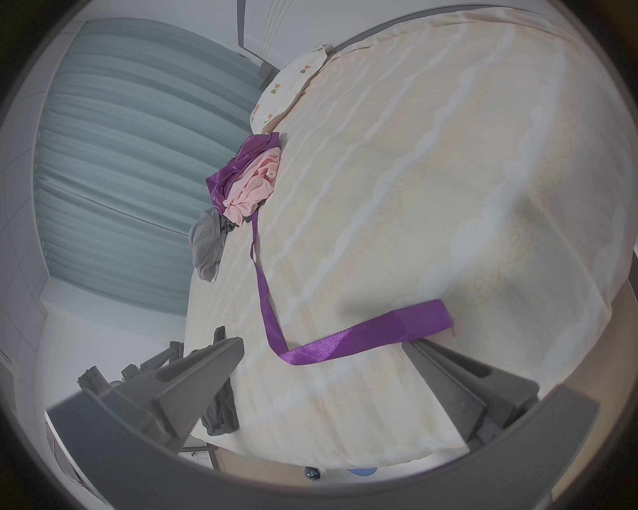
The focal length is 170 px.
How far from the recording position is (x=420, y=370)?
0.067m

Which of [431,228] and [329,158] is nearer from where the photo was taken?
[431,228]

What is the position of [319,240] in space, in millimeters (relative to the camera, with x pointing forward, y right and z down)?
(174, 1, -15)

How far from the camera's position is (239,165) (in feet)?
1.126

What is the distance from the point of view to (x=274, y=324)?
0.186 metres

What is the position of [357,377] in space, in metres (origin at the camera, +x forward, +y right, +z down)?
(0.104, 0.027, 0.086)

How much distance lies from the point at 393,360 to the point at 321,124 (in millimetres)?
340

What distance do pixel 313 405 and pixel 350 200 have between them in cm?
18.9

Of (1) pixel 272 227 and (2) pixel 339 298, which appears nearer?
(2) pixel 339 298

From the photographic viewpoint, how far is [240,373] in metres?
0.233

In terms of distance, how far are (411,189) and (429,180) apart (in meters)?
0.015

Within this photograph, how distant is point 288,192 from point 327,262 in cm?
16.4

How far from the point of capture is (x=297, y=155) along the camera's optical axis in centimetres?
28.4

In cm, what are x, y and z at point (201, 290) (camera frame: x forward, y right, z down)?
(72.3, -56.1, 16.9)

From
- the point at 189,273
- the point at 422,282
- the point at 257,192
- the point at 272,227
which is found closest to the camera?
the point at 422,282

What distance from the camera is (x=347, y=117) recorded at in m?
0.204

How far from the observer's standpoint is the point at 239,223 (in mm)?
435

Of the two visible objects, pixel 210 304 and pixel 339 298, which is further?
pixel 210 304

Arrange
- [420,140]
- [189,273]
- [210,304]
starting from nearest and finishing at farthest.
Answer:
[420,140] → [210,304] → [189,273]

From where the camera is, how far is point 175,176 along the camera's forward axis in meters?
1.163

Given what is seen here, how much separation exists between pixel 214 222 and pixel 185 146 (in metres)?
1.211

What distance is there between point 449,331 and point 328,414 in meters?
0.113

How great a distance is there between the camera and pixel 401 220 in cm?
11.3
